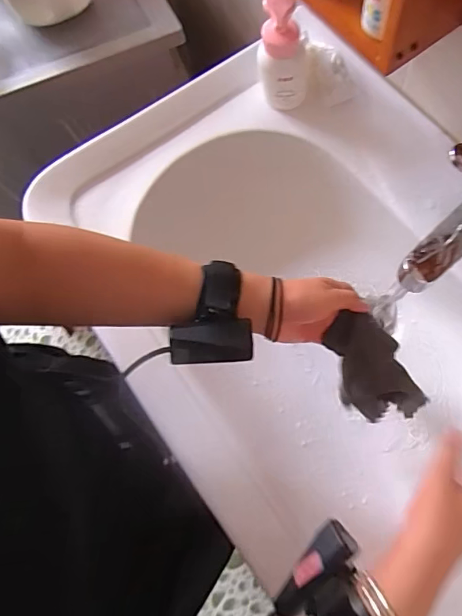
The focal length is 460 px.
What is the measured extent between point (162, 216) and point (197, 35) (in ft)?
2.222

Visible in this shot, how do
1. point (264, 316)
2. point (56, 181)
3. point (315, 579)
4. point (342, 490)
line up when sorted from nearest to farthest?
point (315, 579), point (264, 316), point (342, 490), point (56, 181)

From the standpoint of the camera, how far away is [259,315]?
17.26 inches

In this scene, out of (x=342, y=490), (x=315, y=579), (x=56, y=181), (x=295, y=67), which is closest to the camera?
(x=315, y=579)

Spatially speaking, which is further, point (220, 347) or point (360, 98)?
point (360, 98)

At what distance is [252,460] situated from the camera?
54.7 cm

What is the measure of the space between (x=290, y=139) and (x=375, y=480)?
43.8cm

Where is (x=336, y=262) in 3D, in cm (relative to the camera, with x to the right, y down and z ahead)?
(14.9, -6.8, 61.2)

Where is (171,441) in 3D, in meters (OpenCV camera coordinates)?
(-0.051, 0.125, 0.522)

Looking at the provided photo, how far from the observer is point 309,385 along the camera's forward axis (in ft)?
2.031

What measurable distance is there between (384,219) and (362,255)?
6.1 centimetres

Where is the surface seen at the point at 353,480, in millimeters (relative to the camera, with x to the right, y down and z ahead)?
(151, 192, 566)

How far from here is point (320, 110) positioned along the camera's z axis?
58.0 centimetres

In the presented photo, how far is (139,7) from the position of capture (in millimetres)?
713

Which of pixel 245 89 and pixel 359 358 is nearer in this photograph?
pixel 359 358

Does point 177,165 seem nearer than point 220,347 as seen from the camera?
No

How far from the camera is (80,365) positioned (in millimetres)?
515

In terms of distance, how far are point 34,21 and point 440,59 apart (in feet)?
2.002

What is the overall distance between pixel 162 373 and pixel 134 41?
501mm

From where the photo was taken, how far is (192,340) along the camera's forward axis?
1.334 ft

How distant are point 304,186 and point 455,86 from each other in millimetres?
234

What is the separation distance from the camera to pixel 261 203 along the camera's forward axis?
1.974 feet

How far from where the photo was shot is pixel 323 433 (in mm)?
589
